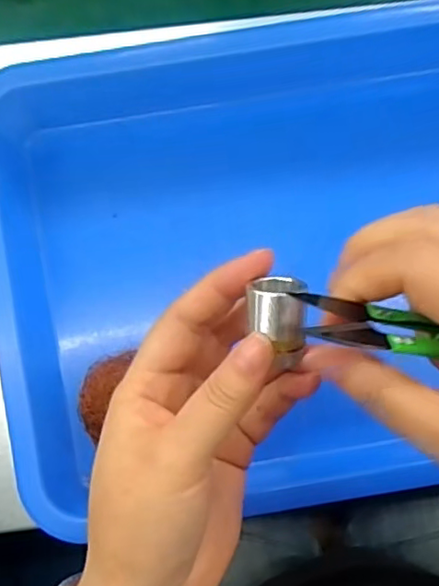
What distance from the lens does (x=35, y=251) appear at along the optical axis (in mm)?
346

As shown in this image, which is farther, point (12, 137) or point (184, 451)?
point (12, 137)

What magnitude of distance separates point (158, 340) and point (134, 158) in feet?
0.535

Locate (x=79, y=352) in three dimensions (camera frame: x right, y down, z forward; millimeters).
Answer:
(-81, 36, 344)

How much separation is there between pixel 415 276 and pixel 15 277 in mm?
231

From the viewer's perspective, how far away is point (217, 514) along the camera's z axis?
22.8 centimetres

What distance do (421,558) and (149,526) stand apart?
0.377 m

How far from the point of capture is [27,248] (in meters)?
0.342

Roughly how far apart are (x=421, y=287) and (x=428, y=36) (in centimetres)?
23.0

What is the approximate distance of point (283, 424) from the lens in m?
0.331

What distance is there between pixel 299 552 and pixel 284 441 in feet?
0.759

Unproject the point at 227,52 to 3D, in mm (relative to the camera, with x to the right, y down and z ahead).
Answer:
(6, -134, 360)

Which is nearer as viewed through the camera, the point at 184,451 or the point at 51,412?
the point at 184,451

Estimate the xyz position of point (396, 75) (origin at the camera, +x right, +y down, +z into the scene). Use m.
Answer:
(0.104, -0.124, 0.353)

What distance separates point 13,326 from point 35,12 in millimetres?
198

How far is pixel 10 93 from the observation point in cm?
34.4

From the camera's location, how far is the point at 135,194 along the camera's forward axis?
14.13 inches

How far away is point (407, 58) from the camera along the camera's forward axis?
0.351 metres

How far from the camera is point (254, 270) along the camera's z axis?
0.221m

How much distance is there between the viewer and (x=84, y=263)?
1.154 ft
